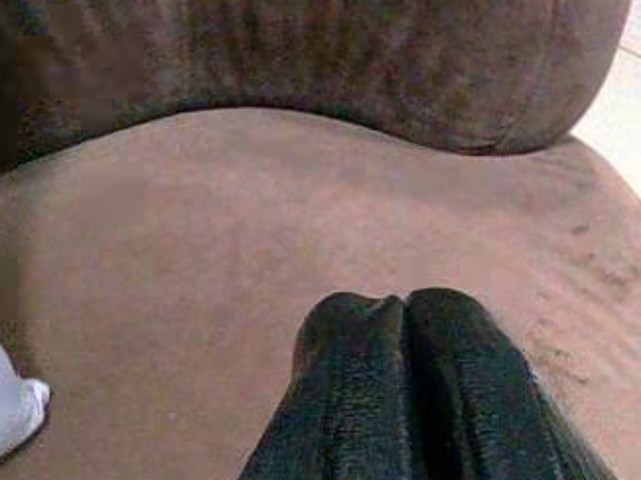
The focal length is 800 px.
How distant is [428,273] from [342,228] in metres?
0.07

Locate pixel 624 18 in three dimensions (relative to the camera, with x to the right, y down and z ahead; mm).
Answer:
(212, -154, 555)

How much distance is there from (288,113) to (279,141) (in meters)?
0.04

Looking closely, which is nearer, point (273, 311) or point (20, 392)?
point (20, 392)

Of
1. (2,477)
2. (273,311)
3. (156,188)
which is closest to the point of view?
(2,477)

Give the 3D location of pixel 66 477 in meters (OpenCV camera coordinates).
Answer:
(-0.130, 0.121, 0.409)

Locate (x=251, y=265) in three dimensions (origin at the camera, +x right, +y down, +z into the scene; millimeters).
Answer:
(-44, 17, 511)

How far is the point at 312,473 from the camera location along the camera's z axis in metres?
0.06

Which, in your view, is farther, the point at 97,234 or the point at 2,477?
the point at 97,234

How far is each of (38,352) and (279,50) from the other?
0.946ft

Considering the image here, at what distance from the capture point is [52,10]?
0.56 metres

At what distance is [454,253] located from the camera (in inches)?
20.40

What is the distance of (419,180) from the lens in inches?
22.88

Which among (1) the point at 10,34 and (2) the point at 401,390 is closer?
(2) the point at 401,390

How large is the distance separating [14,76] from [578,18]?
389 millimetres

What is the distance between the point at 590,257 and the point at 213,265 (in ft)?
0.82

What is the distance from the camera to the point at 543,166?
604mm

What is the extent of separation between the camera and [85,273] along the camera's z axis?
513 mm

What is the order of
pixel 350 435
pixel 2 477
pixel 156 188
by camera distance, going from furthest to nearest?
pixel 156 188, pixel 2 477, pixel 350 435

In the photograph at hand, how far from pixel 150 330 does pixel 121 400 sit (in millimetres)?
49

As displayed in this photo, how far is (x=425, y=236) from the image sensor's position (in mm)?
531

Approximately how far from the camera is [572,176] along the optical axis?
59.9 centimetres

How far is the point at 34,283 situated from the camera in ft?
1.67
